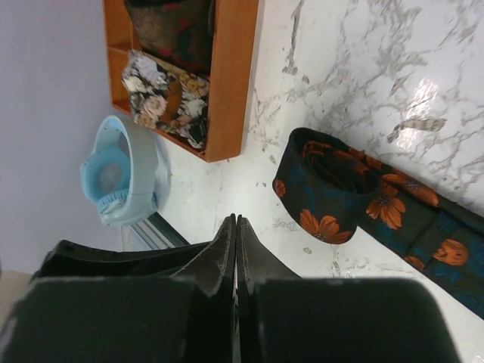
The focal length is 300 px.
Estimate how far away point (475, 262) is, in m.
0.194
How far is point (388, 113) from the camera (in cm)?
22.3
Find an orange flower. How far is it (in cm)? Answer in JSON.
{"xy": [325, 231], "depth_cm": 21.3}
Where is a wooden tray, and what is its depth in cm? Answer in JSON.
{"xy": [236, 15], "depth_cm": 27.2}
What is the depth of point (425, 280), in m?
0.234
